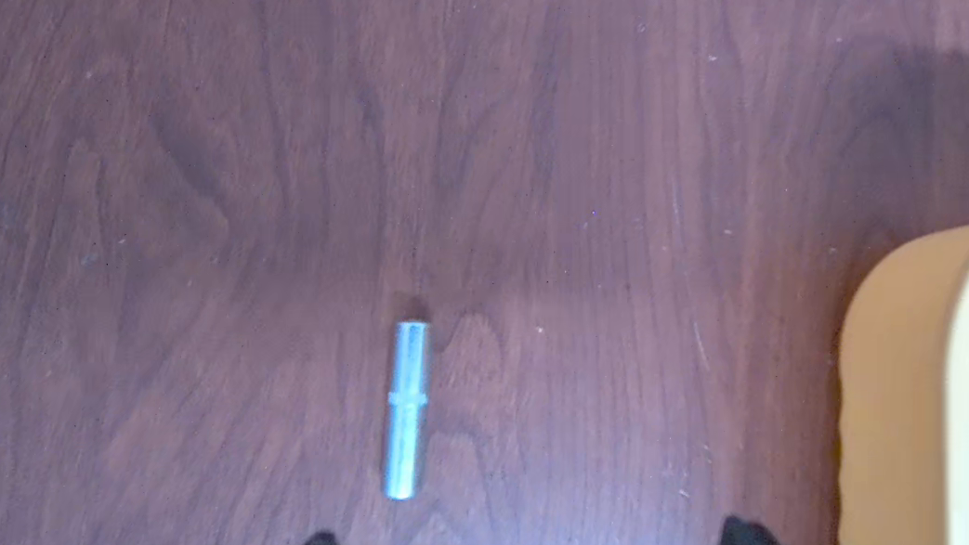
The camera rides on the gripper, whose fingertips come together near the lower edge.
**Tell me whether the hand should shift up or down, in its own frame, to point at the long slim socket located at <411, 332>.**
down

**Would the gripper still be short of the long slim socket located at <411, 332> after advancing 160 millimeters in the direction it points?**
no

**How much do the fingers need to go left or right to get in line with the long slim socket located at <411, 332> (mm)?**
40 millimeters left

